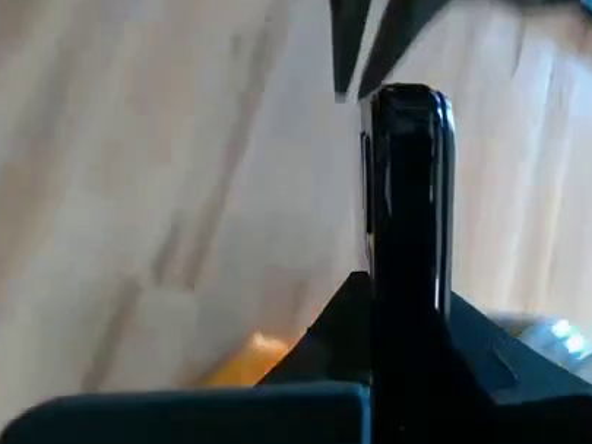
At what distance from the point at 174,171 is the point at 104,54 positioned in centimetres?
8.7

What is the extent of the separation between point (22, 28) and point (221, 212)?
0.16 metres

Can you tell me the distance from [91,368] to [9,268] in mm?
76

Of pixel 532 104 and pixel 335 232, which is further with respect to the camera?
pixel 532 104

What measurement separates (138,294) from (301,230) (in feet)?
0.39

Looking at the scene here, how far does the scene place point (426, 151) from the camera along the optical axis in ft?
0.24

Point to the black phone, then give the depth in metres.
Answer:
[404, 200], 0.074 metres

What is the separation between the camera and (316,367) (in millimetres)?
65

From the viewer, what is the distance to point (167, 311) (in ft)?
1.05

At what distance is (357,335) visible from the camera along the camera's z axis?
0.243 ft

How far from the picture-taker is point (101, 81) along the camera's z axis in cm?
32.3

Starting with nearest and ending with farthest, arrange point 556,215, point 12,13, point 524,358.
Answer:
point 524,358
point 12,13
point 556,215

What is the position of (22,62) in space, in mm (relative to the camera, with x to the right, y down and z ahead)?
(-165, -98, 310)

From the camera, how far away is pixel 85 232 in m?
0.31

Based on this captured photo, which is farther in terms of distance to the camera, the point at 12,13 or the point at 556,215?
the point at 556,215

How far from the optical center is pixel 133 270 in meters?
0.32

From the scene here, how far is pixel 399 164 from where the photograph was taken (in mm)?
74

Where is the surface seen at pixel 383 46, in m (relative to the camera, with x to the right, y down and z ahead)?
(0.044, -0.089, 0.233)
